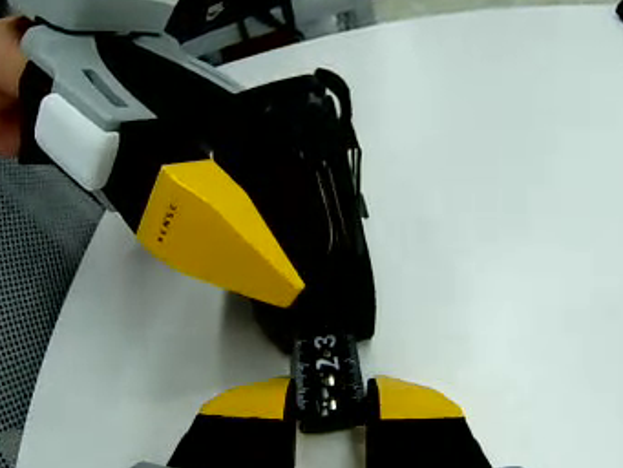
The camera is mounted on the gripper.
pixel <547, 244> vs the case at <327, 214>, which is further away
pixel <547, 244>
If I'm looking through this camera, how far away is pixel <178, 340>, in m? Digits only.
0.170
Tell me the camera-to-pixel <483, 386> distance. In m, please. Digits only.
0.124
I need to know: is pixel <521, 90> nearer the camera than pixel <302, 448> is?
No
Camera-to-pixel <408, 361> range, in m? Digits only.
0.142
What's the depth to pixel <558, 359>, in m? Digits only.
0.120
